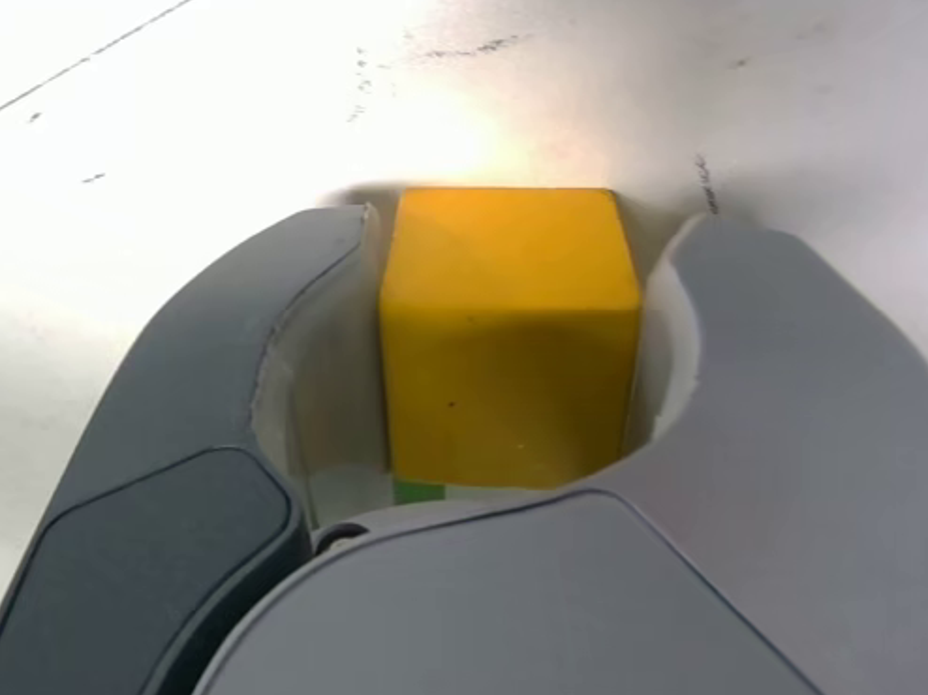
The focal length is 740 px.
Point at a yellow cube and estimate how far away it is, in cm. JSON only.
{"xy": [511, 288], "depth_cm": 11.2}
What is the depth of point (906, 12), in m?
0.115
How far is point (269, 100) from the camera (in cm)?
14.0
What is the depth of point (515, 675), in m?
0.050
